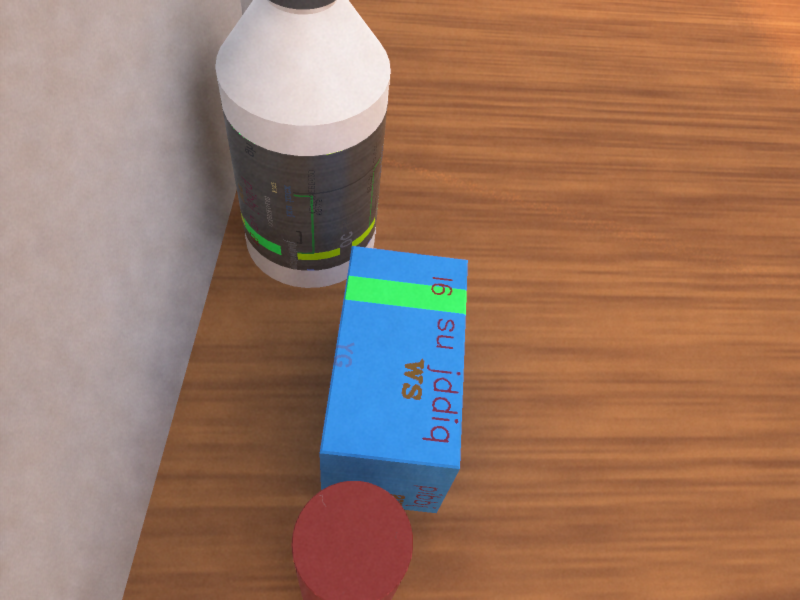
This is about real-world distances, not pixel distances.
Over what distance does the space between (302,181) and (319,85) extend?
0.042 meters

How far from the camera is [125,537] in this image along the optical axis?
0.242m

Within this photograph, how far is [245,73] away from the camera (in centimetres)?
23.4

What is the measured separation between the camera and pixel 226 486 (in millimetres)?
271

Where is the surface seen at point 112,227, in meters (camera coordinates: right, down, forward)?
(-0.087, -0.022, 0.199)

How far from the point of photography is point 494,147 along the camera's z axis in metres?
0.389

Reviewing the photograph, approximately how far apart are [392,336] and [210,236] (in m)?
0.117

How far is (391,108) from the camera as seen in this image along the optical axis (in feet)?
1.308

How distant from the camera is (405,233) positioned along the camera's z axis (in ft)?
1.146

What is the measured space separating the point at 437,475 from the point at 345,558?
0.051 meters

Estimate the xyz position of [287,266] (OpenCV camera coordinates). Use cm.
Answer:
(-5.3, -1.6, 31.2)

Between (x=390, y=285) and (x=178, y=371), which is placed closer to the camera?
(x=390, y=285)

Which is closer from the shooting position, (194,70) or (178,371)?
(194,70)

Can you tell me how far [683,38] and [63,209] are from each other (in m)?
0.439

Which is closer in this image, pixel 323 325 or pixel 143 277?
pixel 143 277

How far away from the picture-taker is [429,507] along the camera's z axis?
0.873ft

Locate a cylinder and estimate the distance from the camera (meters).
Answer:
(351, 543), 0.193 meters

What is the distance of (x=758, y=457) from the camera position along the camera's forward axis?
299 mm
